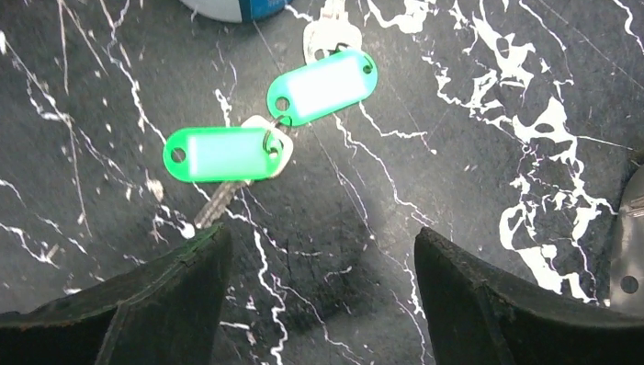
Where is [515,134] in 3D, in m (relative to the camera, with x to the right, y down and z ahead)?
(0.091, -0.022, 0.184)

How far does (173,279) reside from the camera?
0.09m

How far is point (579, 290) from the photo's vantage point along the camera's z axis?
0.19 meters

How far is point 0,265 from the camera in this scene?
16.1 cm

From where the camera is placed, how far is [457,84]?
0.588 ft

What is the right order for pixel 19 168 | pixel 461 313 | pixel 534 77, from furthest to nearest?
pixel 534 77 > pixel 19 168 > pixel 461 313

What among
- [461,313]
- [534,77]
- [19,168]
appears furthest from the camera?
[534,77]

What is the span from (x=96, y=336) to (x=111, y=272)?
0.385 ft

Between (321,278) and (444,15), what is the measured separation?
130mm

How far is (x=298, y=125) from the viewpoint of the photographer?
0.562 ft

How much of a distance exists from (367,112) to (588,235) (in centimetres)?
12.7

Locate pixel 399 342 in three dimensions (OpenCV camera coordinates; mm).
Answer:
(36, 75, 184)

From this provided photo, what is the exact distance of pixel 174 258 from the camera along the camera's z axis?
105 millimetres

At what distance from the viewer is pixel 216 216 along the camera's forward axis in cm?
17.0

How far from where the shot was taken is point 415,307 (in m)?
0.18

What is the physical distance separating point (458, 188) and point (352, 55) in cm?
7.7

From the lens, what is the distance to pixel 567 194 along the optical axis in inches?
7.46

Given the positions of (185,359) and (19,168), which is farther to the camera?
(19,168)

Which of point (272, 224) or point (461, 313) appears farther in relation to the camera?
point (272, 224)

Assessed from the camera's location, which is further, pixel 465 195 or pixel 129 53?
pixel 465 195

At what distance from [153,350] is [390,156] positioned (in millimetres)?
125

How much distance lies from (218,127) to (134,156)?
0.04m

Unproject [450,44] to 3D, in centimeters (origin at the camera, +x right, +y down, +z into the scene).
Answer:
(5.8, -6.2, 17.8)
